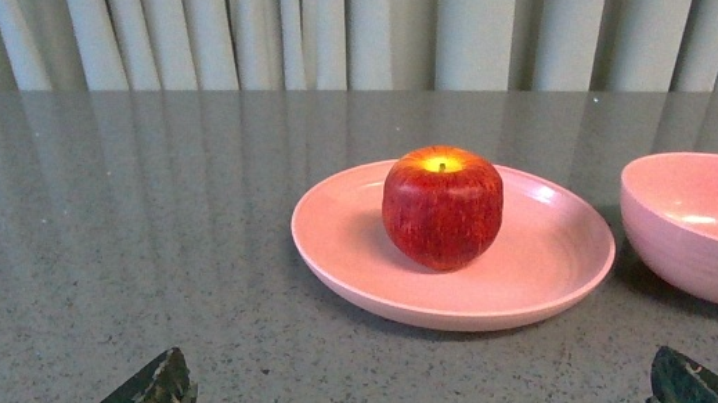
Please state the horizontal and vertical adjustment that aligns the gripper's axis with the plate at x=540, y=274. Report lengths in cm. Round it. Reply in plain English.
In the end effector's frame, pointing the fingers straight at the plate at x=540, y=274 calls for a shift of 10 cm right and 11 cm down.

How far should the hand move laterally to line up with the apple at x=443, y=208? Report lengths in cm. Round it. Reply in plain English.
The side-to-side move that centers the gripper on the apple at x=443, y=208 is 4 cm right.

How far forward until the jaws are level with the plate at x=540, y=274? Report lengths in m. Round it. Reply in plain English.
Along where the gripper points, the separation between its tips and the plate at x=540, y=274 is 0.20 m.

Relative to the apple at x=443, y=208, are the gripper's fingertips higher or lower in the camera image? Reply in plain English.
In the camera image, the gripper's fingertips appear lower than the apple at x=443, y=208.

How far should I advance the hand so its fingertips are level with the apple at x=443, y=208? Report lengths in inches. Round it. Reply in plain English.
Along where the gripper points, the separation between its tips and the apple at x=443, y=208 is 7 in.

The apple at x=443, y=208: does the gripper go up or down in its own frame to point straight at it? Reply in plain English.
For pointing at the apple at x=443, y=208, the required vertical shift in the gripper frame is down.

